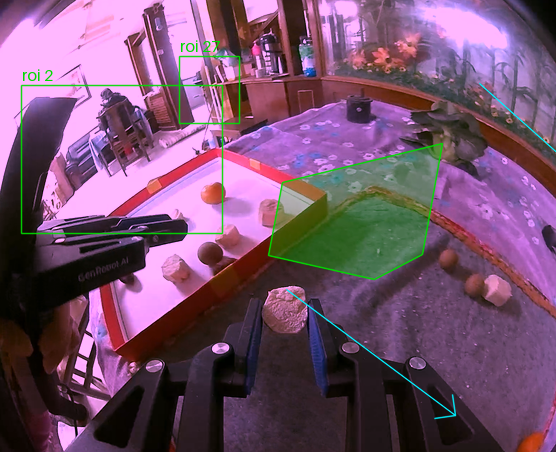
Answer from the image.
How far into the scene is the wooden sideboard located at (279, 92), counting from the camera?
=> The wooden sideboard located at (279, 92) sits about 136 centimeters away.
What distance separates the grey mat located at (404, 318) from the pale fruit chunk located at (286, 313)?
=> It comes to 12 centimeters.
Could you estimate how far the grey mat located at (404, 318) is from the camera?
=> Roughly 15 centimeters.
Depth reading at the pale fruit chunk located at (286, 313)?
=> Close to 11 centimeters.
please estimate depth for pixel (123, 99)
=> Pixel (123, 99) sits about 194 centimeters away.
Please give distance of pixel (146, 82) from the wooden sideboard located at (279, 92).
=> About 380 centimeters apart.
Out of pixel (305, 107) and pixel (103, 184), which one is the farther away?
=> I think pixel (103, 184).
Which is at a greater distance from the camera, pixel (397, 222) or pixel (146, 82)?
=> Pixel (146, 82) sits farther back.
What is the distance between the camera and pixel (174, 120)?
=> About 320 centimeters from the camera.
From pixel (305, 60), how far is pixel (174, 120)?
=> About 289 centimeters, straight-line.
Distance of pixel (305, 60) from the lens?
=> 118 centimeters, roughly.
